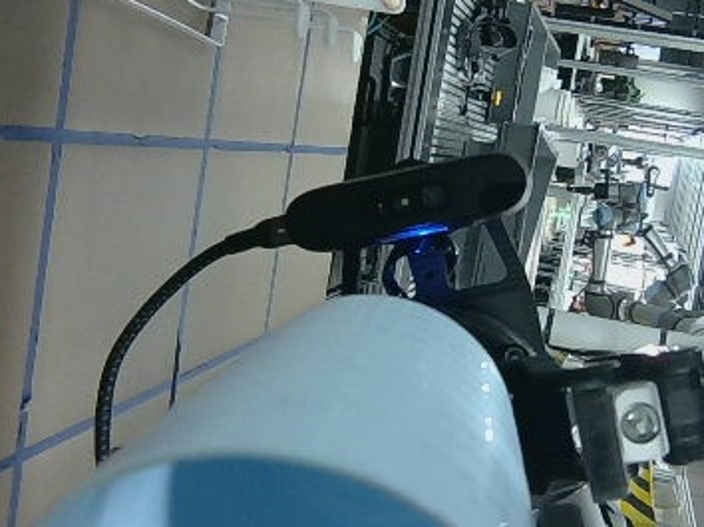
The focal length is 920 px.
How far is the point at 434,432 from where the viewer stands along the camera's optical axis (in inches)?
5.32

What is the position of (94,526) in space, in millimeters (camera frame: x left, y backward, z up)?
(38, -146, -40)

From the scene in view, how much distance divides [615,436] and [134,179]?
2.057ft

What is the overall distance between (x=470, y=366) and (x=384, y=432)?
48 millimetres

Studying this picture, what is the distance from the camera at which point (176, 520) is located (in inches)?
6.84

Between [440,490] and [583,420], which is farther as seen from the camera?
[583,420]

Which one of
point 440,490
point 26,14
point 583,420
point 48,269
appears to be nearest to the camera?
point 440,490

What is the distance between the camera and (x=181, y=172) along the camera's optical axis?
87.0 centimetres

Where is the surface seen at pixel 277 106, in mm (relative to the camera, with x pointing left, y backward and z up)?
(83, -1052, 178)

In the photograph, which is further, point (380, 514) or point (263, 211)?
point (263, 211)

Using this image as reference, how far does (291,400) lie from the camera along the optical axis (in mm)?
135

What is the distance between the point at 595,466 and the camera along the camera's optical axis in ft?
0.743

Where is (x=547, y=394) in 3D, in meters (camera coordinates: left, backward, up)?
(-0.052, -0.243, -0.035)

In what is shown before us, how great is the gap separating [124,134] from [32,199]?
11.9cm

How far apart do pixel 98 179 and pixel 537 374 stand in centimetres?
55.2

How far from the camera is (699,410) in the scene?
22.5cm

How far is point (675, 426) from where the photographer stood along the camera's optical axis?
0.737 ft

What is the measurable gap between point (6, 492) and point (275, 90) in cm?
51.3

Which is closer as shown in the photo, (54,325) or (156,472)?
(156,472)

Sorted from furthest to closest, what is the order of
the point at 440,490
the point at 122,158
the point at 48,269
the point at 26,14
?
the point at 122,158 > the point at 48,269 > the point at 26,14 > the point at 440,490

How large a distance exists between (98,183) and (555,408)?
56.7 centimetres

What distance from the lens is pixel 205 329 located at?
986mm

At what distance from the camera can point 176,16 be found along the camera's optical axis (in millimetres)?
798
